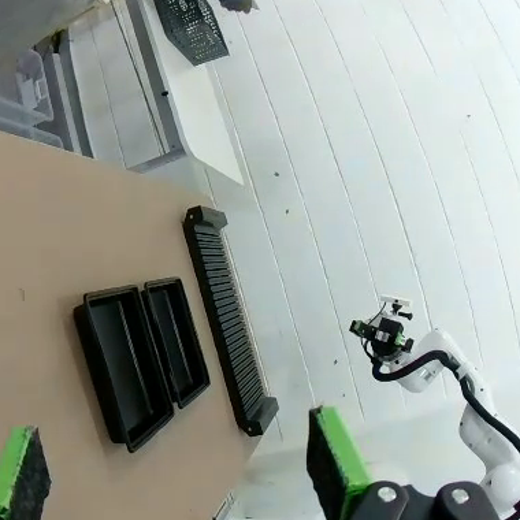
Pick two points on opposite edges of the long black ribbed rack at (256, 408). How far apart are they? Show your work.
Actual size: about 47.5 cm
Opposite edges: (200, 207), (262, 433)
Apparent size = sqrt((262 - 200)^2 + (433 - 207)^2) = 234 px
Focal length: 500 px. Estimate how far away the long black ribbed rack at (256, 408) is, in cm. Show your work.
Depth = focal length * actual size / apparent size = 500 * 47.5 / 234 = 101.5 cm
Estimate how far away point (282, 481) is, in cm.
211.3
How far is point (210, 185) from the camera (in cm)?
219.1
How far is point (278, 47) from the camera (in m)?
2.051
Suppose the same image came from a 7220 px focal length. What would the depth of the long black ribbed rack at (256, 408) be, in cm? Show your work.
Depth = focal length * actual size / apparent size = 7220 * 47.5 / 234 = 1465.6 cm
